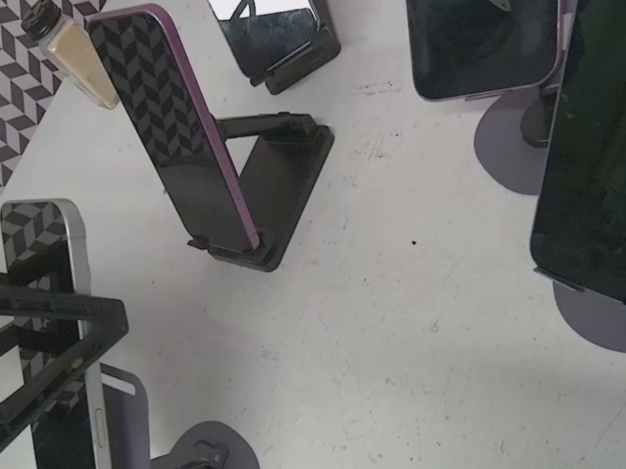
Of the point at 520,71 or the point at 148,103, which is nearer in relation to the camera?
the point at 520,71

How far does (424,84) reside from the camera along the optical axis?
279 mm

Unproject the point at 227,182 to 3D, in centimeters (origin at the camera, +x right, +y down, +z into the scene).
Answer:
(-5.2, -2.7, 30.7)

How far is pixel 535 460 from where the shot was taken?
22.2 cm

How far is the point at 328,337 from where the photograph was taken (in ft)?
0.986

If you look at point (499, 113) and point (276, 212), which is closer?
point (499, 113)

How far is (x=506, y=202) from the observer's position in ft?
0.966

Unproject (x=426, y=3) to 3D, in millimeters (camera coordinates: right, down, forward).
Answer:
(54, -103, 266)

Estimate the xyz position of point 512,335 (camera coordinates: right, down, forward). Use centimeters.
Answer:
(10.0, 5.0, 25.5)

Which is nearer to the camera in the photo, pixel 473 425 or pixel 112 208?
pixel 473 425

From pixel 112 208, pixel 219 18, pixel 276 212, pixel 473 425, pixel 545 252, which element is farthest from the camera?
pixel 112 208

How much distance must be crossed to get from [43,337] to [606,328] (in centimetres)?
25.9

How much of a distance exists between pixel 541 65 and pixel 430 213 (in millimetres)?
96

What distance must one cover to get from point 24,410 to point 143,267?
0.244m

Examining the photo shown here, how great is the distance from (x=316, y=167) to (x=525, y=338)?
18.3cm

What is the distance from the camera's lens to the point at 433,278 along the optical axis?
0.951 ft

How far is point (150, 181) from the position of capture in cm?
46.7

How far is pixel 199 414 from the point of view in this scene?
313mm

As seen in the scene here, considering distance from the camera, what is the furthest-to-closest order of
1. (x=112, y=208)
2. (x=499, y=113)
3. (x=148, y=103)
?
(x=112, y=208) > (x=499, y=113) > (x=148, y=103)

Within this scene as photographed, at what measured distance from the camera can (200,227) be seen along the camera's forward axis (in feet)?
1.146

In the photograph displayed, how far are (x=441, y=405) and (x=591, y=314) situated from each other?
3.19 inches

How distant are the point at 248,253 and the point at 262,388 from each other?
0.298 ft

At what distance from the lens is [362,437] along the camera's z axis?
0.260 m
